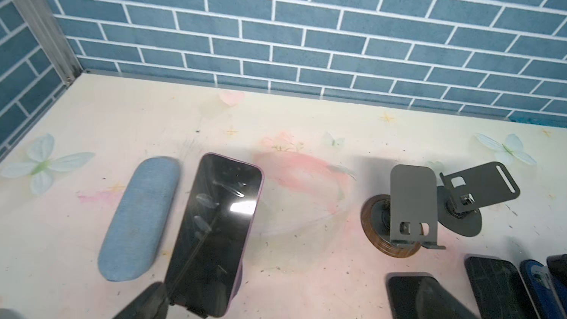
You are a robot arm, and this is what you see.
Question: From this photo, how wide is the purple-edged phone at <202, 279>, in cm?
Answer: about 6.9 cm

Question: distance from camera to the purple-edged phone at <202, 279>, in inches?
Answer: about 10.1 in

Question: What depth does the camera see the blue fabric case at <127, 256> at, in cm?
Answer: about 30.0 cm

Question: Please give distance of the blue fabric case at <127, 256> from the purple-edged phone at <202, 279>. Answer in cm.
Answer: about 11.3 cm

